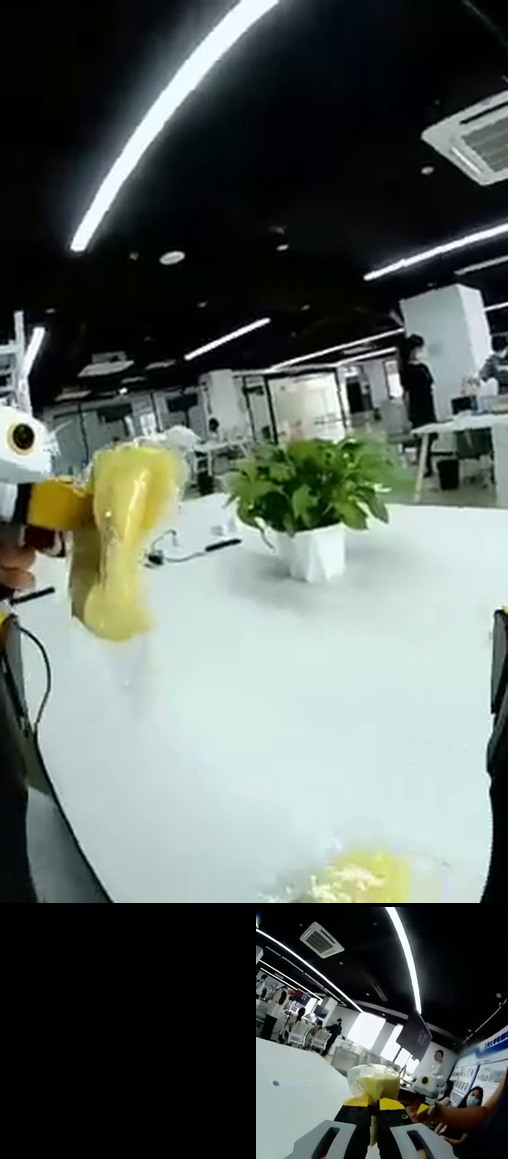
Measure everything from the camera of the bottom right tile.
Now determine: the point at (x=381, y=1045) or the point at (x=355, y=959), which is farther from the camera? -> the point at (x=381, y=1045)
How far is the point at (x=335, y=984) located from the point at (x=383, y=993) in feet? No need to be exact. -> 6 feet
Is the point at (x=362, y=983) or is the point at (x=298, y=1030) the farther one from the camera? -> the point at (x=362, y=983)
what depth is the point at (x=335, y=984) at
In feet, please. No need to be exact. -> 11 feet
How far off is the point at (x=332, y=1033) from whoever took this picture in feet? No need to be exact. -> 10 feet
Checking: how far is the point at (x=383, y=993) from my camera right now in feet? No need to be exact. -> 11 feet
